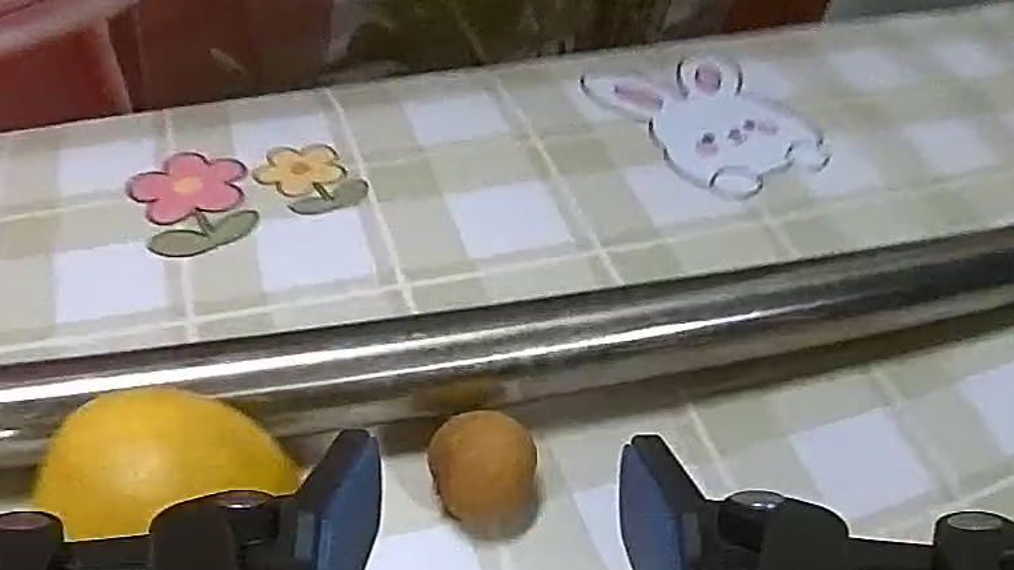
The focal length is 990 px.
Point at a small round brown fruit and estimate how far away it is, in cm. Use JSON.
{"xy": [481, 457], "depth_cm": 23.0}
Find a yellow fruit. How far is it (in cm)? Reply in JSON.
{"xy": [125, 457], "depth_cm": 18.6}
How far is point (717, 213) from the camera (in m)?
0.34
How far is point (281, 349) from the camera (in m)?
0.24
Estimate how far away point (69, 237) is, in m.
0.30
